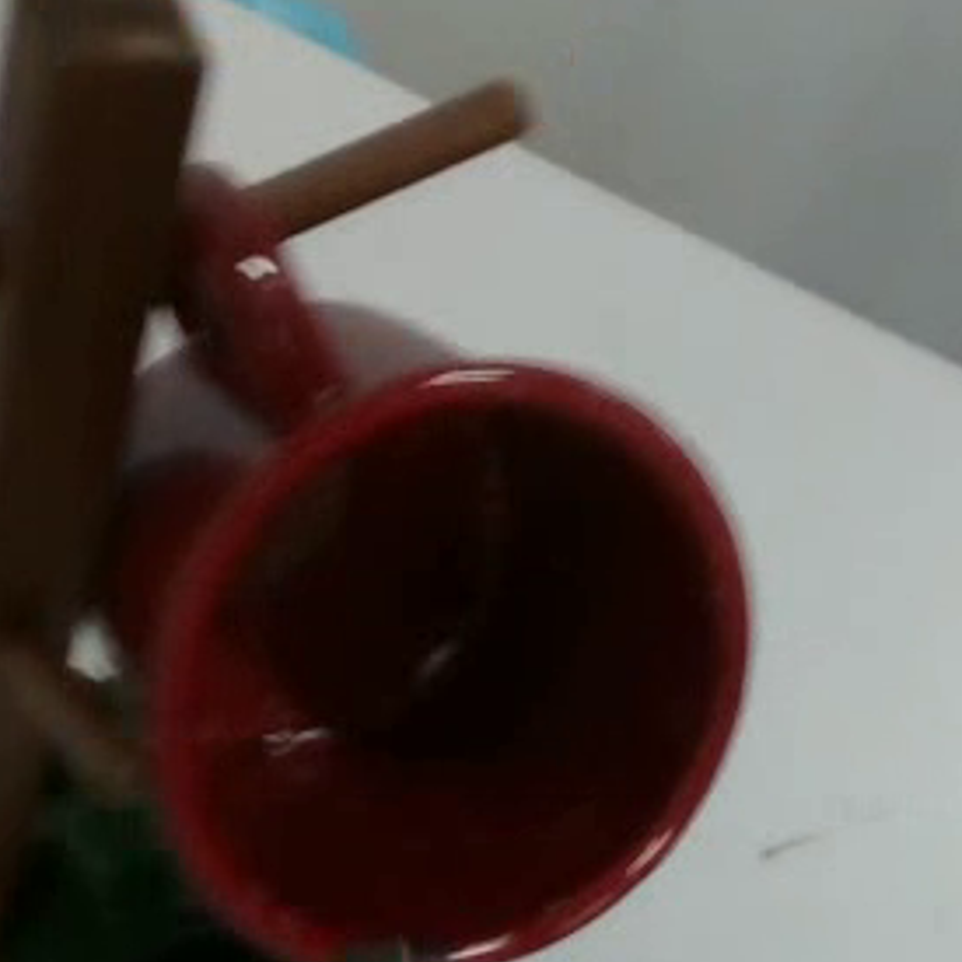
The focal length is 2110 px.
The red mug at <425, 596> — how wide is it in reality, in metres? 0.101 metres
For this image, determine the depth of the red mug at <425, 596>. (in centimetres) 36.9 centimetres
